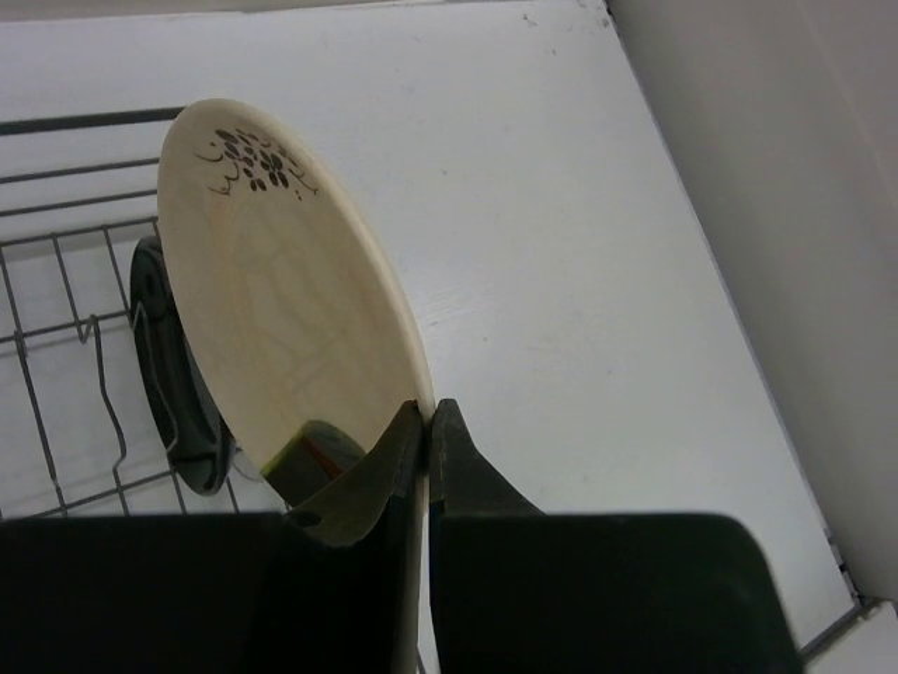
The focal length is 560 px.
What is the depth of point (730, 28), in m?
0.547
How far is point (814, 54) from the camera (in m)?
0.487
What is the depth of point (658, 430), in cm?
51.3
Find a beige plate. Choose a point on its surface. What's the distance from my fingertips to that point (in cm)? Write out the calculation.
Where the fingertips would meet: pixel (432, 412), depth: about 14.9 cm
Beige plate: pixel (298, 319), depth: about 18.1 cm
Forward = object depth - fingertip depth = 18.1 - 14.9 = 3.2 cm
Right of the fingertips: about -4.5 cm
Down from the fingertips: about -2.6 cm
Distance = sqrt(forward^2 + right^2 + down^2) = sqrt(3.2^2 + (-4.5)^2 + (-2.6)^2) = 6.1 cm
